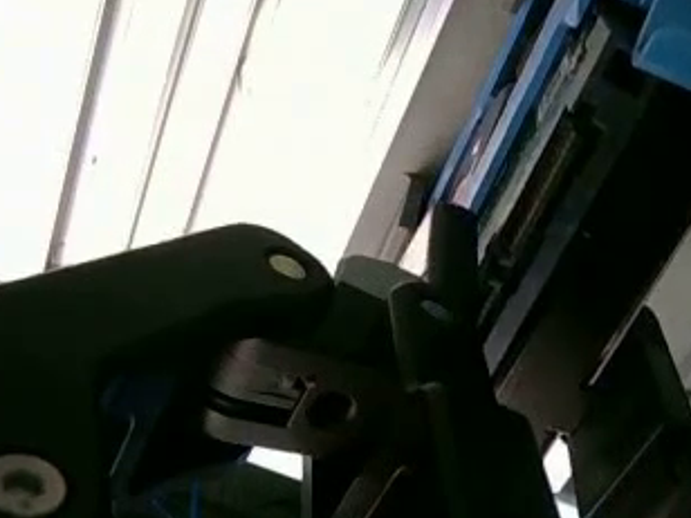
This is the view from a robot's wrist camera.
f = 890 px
How far away from the viewer does pixel (378, 77) sit? In millimetres, please. Digits only. 268
Please estimate how far pixel (79, 158) lies from pixel (173, 167). In millimetres, please. Digits only. 29
At what distance from the camera does pixel (79, 158) appear? In millimetres, please. Digits only. 294
camera to pixel (243, 144) distance pls
In millimetres, please. Digits only. 283
